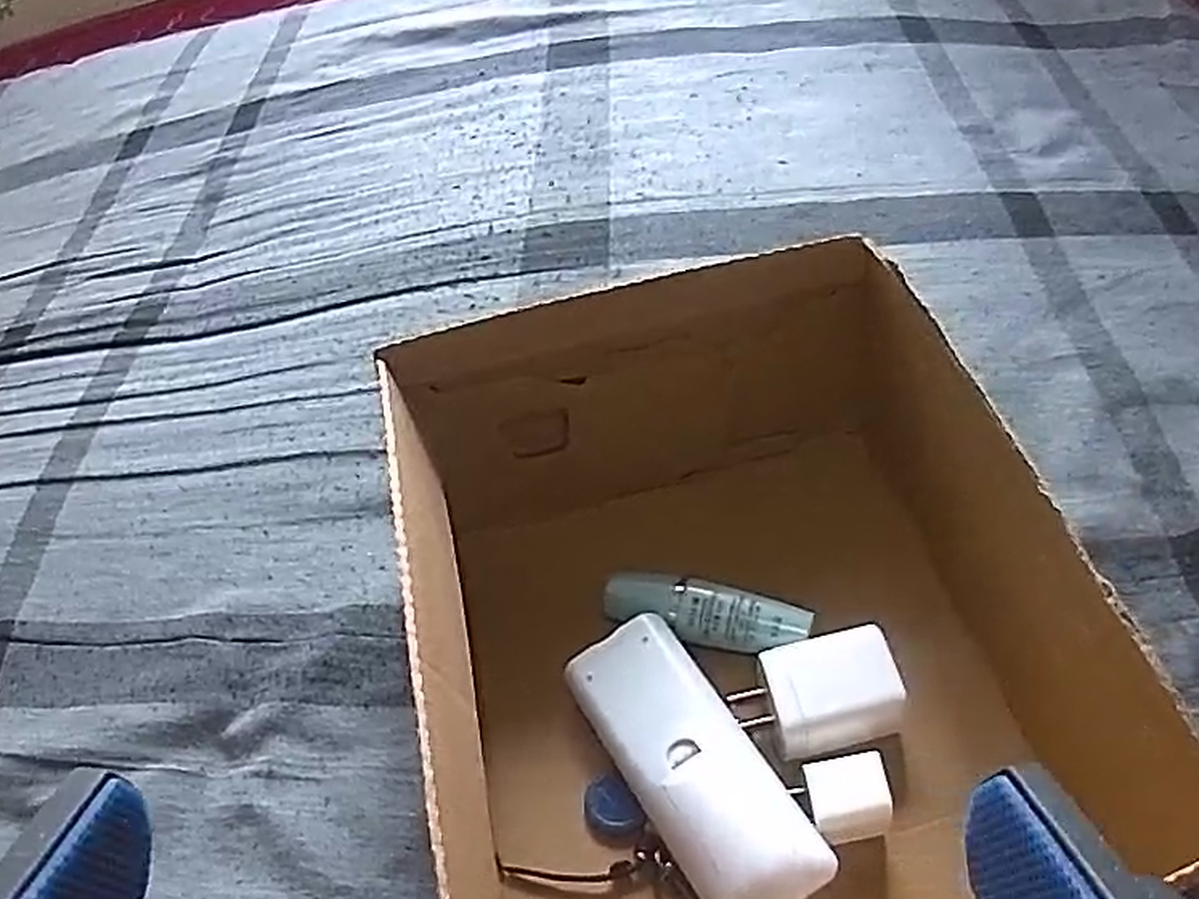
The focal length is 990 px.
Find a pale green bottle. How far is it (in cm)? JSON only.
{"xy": [710, 610], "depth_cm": 39.6}
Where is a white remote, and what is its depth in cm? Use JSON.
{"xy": [697, 771], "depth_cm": 34.1}
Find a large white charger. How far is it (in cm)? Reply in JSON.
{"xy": [832, 687], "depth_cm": 35.9}
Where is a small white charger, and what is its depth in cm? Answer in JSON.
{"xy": [848, 797], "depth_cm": 32.9}
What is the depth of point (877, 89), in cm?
71.8
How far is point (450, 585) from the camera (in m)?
0.358
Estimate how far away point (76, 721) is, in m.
0.429
